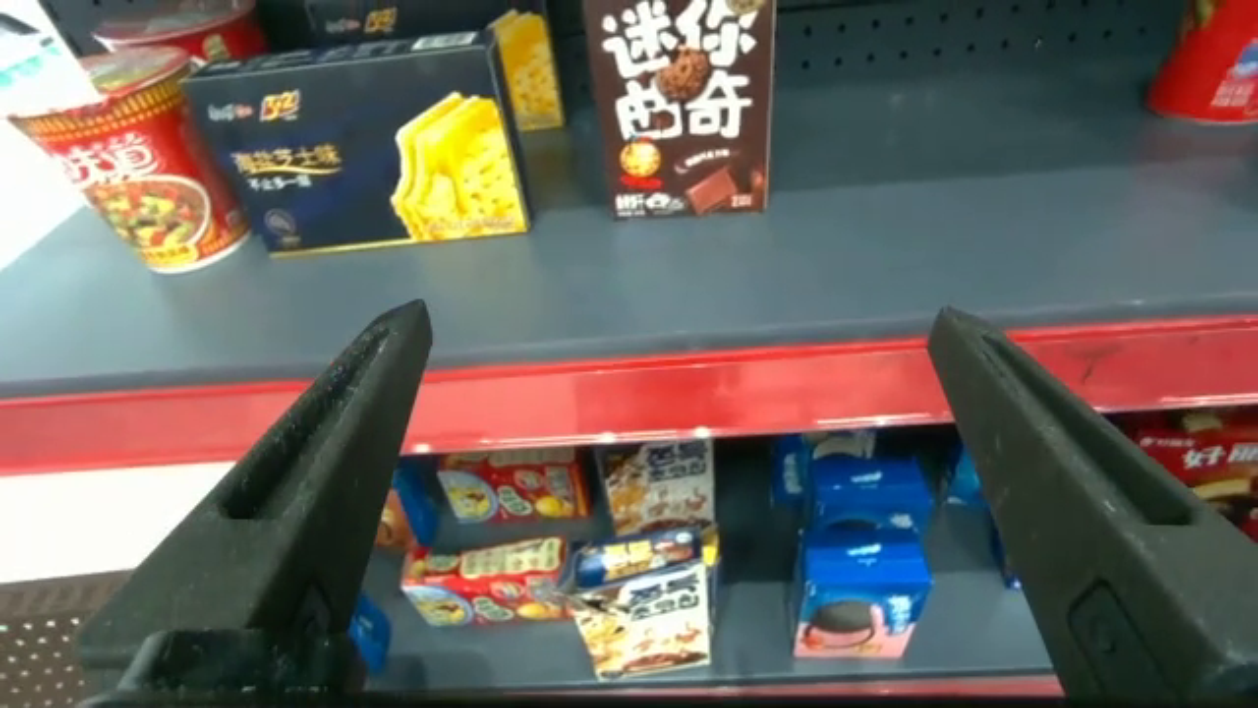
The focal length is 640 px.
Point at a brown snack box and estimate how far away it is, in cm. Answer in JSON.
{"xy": [679, 50], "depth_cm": 30.7}
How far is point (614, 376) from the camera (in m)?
0.294
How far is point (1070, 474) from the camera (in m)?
0.082
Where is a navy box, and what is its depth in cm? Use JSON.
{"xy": [360, 134], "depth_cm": 32.9}
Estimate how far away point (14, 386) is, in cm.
32.3
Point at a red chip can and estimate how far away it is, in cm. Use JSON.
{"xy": [124, 146], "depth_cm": 32.7}
